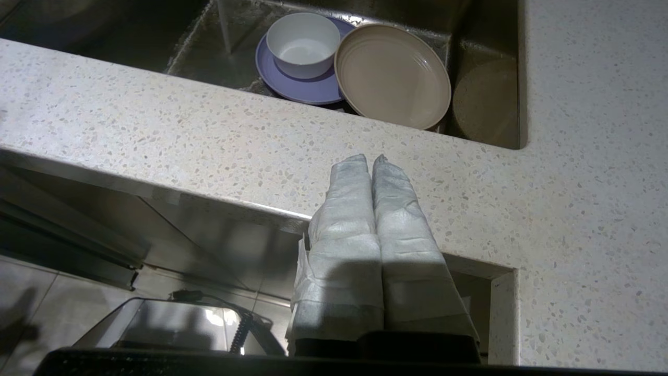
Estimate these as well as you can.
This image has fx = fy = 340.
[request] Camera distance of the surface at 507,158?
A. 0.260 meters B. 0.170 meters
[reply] A. 0.260 meters
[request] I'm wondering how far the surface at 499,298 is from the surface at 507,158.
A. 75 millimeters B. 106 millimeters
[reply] B. 106 millimeters
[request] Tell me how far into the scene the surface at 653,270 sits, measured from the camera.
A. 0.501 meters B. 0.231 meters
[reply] B. 0.231 meters
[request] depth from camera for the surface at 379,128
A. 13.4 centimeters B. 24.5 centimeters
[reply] B. 24.5 centimeters
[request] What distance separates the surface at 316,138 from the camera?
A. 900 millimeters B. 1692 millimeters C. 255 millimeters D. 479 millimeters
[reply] C. 255 millimeters
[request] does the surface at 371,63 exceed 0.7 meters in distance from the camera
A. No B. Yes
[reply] A. No
